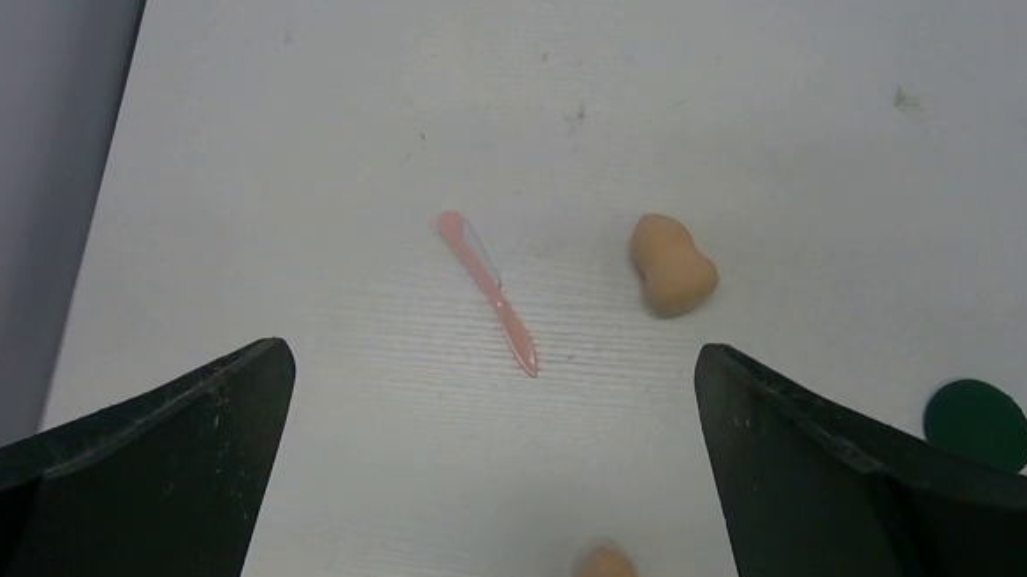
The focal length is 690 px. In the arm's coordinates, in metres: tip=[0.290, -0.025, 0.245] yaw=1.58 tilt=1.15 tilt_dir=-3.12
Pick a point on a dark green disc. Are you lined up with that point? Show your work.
Dark green disc: at (976, 423)
Going straight down, the gripper lands at: (519, 418)
Gap right in the image ~ 0.238 m
Gap up in the image ~ -0.003 m
Image right, in the arm's axes = (cos(yaw), sin(yaw)) = (cos(1.58), sin(1.58)) = (-0.009, 1.000)
Image up, in the arm's axes = (-sin(yaw), cos(yaw)) = (-1.000, -0.009)
Move = gap right * image right + gap up * image up = 0.238 * (-0.009, 1.000) + (-0.003) * (-1.000, -0.009) = (0.001, 0.238) m
Target = tip + move = (0.290, -0.025) + (0.001, 0.238) = (0.291, 0.213) m
Distance to move = sqrt(0.001**2 + 0.238**2) = 0.238 m
Lined up (within 0.02 m)? 0.238 >= 0.02, so no
